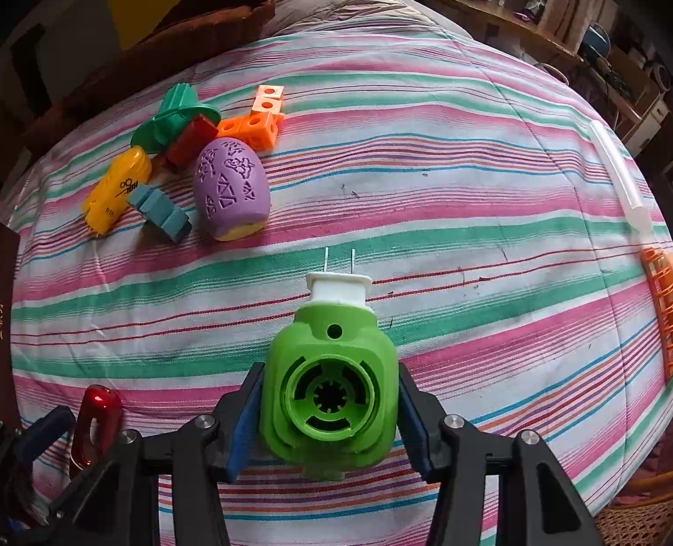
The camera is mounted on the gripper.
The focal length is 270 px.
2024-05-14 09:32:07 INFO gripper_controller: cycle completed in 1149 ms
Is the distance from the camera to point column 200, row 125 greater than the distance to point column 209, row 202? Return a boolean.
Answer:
True
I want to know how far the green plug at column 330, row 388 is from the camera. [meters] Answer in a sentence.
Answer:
The depth is 0.084 m.
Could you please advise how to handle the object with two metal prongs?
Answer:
Hold its body and avoid bending the prongs
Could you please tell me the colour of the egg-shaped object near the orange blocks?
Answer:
Mostly purple
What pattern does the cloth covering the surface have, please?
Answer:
Multicoloured stripes
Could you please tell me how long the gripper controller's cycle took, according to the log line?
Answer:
The cycle took 1149 ms.
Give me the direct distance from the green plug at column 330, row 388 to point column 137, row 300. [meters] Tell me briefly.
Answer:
Straight line: 0.128 m.
